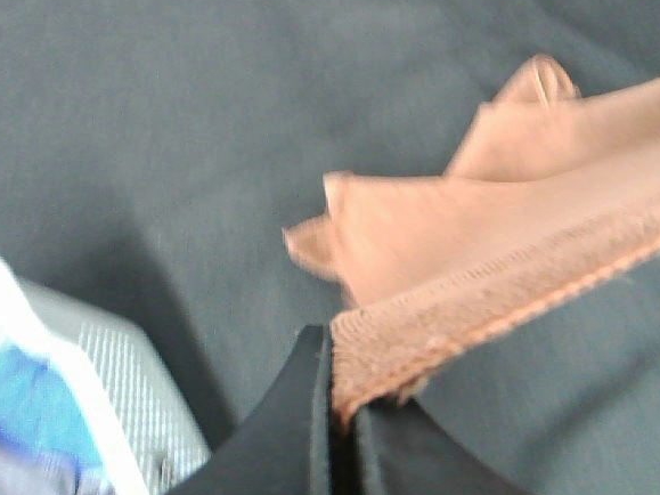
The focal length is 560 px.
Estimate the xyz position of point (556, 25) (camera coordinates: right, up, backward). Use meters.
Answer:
(0.211, 0.206, -0.516)

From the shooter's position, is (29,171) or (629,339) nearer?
(629,339)

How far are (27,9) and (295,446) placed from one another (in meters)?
0.72

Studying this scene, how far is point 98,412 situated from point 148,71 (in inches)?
15.22

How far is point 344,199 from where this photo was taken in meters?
0.50

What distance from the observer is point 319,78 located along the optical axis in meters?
0.55

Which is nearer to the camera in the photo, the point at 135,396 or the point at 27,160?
the point at 135,396

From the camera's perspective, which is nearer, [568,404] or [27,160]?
[568,404]

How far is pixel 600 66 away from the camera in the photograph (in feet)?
1.64

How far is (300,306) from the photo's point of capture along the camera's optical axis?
0.49m

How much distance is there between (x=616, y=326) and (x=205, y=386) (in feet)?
1.11

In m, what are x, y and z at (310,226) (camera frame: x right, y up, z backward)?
(-0.017, 0.019, -0.504)

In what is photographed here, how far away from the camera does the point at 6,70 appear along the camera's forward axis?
61.9cm

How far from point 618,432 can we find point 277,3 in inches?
19.59

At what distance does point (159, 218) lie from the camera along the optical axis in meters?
0.54

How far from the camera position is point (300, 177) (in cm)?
52.6

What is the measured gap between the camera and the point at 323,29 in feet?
1.84

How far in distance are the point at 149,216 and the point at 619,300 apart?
419 mm

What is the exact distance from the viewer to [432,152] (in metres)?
0.51

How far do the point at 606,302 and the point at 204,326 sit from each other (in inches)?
13.27

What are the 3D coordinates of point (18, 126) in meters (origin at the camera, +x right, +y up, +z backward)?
(-0.329, 0.129, -0.597)
